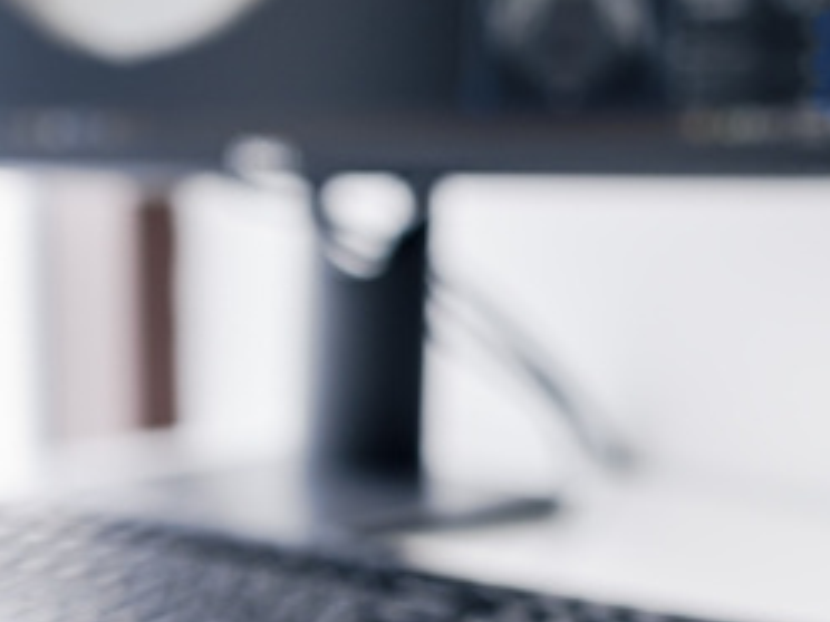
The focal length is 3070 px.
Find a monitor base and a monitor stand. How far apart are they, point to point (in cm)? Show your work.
Monitor base: at (322, 503), depth ≈ 129.3 cm
Monitor stand: at (353, 412), depth ≈ 135.4 cm
Offset across the image ≈ 3.8 cm
Depth offset = 135.4 - 129.3 = 6.1 cm
Total distance = sqrt(offset across the image^2 + depth offset^2) = sqrt(3.8^2 + 6.1^2) = 7.2 cm
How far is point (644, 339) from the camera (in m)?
1.430
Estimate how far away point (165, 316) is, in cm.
173.9
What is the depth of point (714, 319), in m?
1.398
